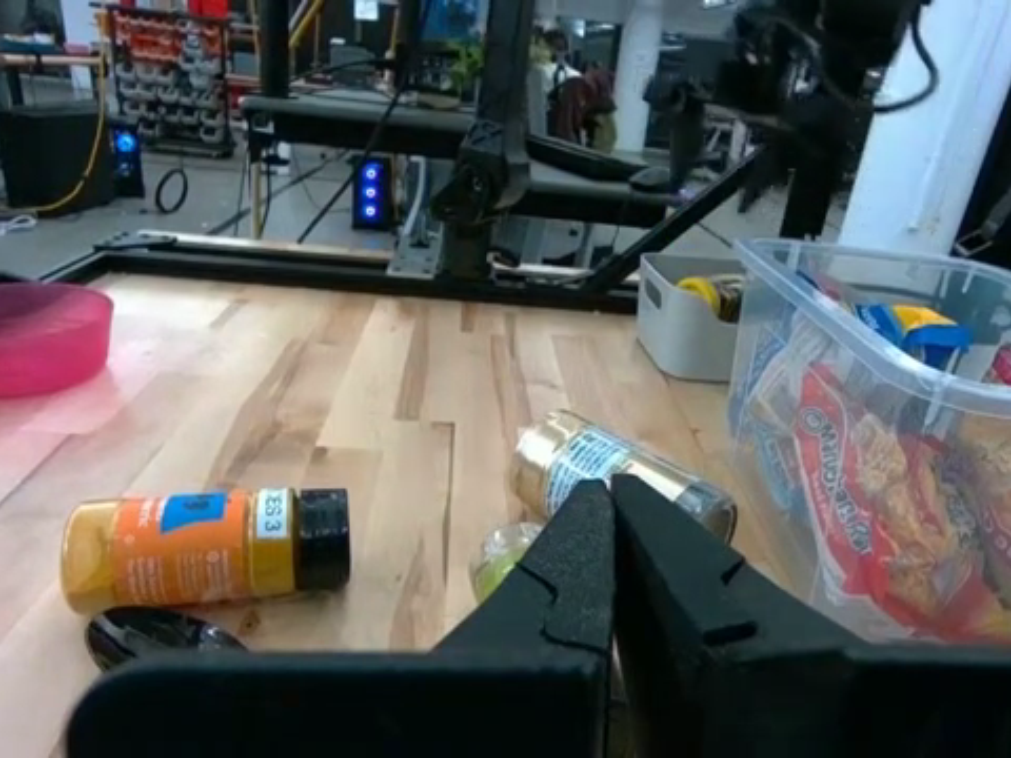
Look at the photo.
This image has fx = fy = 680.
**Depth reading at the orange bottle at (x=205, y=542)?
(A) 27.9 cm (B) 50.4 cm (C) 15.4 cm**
A

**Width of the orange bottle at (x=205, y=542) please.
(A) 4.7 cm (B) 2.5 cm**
A

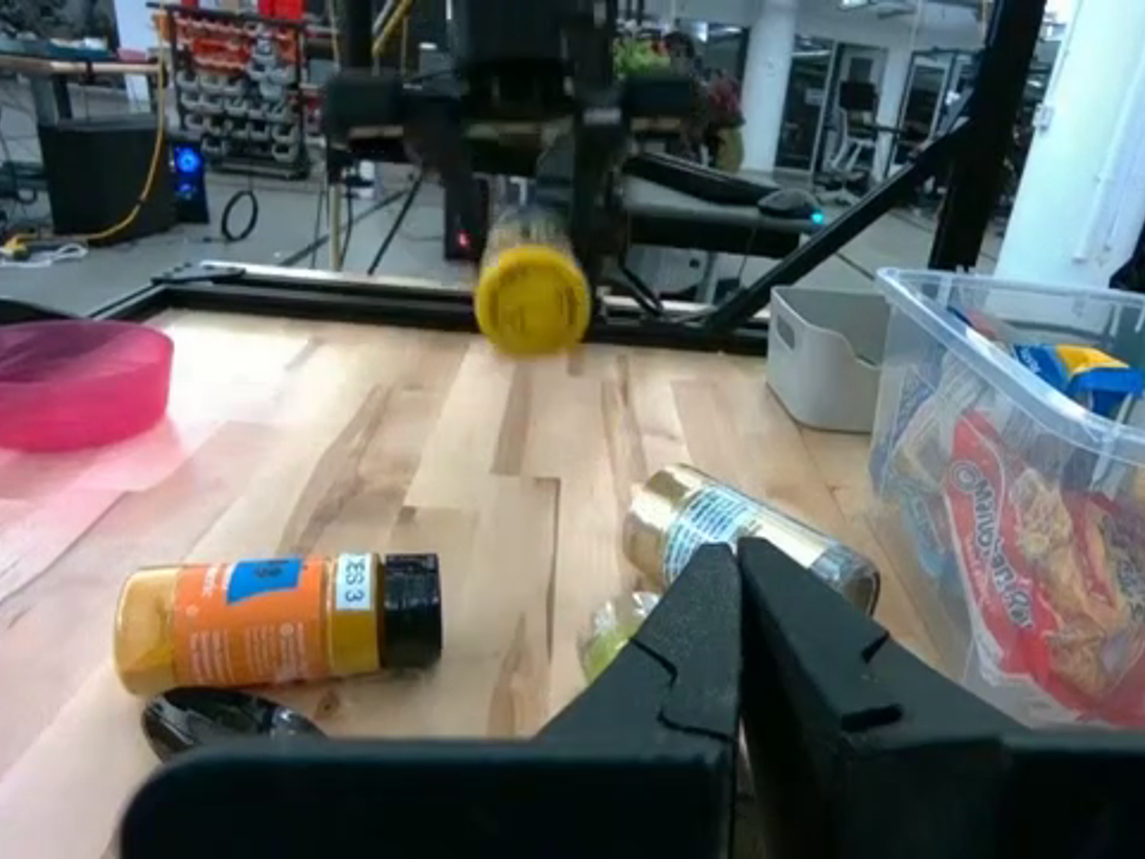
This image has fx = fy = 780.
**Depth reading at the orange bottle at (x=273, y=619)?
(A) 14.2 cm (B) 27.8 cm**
B

